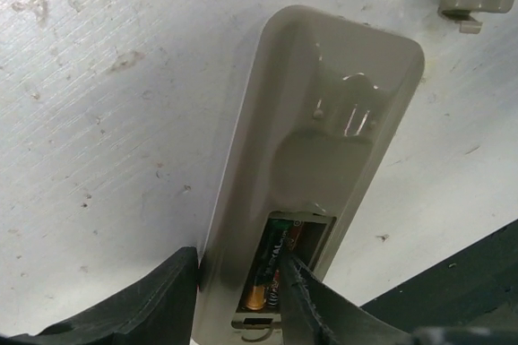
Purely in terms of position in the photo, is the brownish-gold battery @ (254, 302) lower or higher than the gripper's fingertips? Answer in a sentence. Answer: In the photo, the brownish-gold battery @ (254, 302) appears lower than the gripper's fingertips.
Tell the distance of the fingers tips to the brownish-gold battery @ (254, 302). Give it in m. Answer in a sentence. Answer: Right now, the brownish-gold battery @ (254, 302) is 0.020 m from the gripper tips.
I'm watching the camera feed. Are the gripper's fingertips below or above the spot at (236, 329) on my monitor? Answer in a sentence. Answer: In the 2D image, the gripper's fingertips are above the spot at (236, 329).
